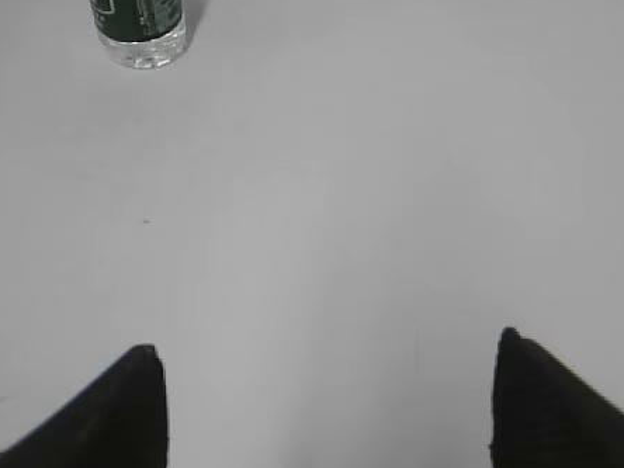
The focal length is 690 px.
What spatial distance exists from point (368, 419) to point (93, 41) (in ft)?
1.075

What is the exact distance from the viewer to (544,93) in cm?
48.0

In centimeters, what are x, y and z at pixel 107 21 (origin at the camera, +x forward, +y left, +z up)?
(43.5, 12.6, 13.1)

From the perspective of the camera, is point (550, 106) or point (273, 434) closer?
point (273, 434)

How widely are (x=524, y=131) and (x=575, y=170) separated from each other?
0.141 ft

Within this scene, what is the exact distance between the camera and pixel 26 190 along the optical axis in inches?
16.63

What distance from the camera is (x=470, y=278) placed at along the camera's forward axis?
1.294 ft

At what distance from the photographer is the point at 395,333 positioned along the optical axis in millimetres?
374

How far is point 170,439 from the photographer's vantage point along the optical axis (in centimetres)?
34.1

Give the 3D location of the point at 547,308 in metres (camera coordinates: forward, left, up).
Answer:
(0.385, -0.133, -0.042)

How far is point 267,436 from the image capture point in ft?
1.122

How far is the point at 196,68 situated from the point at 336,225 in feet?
0.525

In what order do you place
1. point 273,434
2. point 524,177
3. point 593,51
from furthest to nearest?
point 593,51
point 524,177
point 273,434

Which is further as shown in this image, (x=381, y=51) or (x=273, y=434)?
(x=381, y=51)

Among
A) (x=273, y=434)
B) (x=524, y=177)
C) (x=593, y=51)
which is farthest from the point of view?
(x=593, y=51)

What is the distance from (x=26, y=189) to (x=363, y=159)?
206 millimetres

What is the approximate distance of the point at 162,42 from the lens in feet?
1.492

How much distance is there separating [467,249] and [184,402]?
18.2 centimetres

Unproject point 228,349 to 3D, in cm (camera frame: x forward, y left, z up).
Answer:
(36.8, 4.4, -6.1)

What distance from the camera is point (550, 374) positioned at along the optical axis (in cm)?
10.1

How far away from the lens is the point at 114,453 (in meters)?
0.095

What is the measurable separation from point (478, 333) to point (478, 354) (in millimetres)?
13
